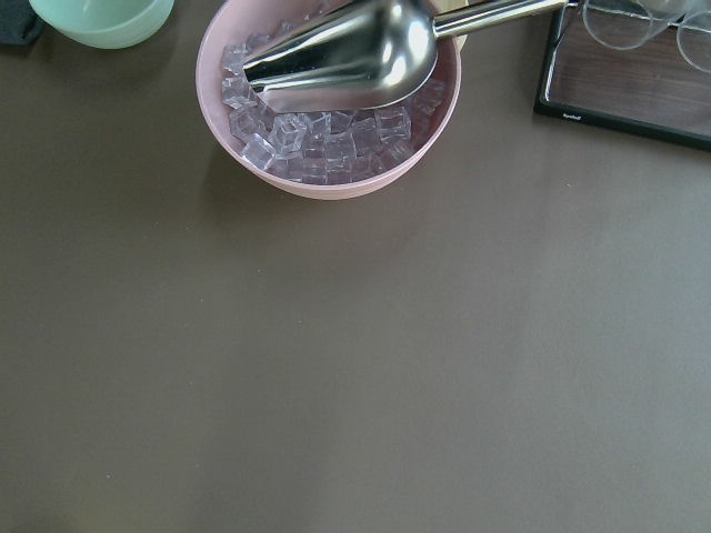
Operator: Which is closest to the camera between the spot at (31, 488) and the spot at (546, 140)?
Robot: spot at (31, 488)
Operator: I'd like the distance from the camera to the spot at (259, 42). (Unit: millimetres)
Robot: 424
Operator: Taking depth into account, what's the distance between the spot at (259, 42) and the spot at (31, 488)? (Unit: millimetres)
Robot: 402
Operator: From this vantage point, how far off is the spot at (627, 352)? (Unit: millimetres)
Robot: 423
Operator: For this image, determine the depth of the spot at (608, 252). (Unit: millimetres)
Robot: 443
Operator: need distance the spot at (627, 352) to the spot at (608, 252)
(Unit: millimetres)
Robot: 86
